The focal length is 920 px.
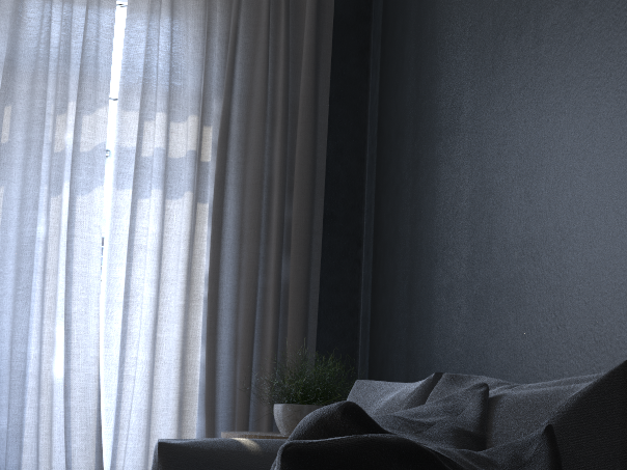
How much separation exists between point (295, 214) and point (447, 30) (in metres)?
1.22

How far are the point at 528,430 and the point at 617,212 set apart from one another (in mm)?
745

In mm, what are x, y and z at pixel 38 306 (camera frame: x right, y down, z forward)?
(-1147, 301, 3902)

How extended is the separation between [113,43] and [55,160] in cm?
62

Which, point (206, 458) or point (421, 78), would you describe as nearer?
point (206, 458)

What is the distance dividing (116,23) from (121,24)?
25mm

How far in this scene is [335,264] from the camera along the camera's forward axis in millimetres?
4349

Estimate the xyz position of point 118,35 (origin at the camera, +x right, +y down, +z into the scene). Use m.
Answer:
(-0.95, -0.97, 4.60)

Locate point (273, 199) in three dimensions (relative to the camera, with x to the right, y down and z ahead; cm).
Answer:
(-18, -16, 414)

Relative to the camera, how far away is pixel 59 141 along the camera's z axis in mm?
4010

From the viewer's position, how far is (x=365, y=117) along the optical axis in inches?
177

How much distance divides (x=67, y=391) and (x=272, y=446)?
4.28 ft

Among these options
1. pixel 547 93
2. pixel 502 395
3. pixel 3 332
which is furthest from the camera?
pixel 3 332

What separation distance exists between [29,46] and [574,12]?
8.92 ft

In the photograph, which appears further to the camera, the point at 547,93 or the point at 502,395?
the point at 547,93

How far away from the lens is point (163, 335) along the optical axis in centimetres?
395

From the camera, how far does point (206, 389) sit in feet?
12.9

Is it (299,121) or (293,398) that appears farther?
(299,121)

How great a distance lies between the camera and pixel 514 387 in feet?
5.58

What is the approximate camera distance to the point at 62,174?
400 centimetres

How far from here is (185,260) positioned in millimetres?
4069

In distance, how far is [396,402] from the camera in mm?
2164

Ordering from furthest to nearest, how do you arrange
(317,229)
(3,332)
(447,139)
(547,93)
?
(317,229)
(3,332)
(447,139)
(547,93)
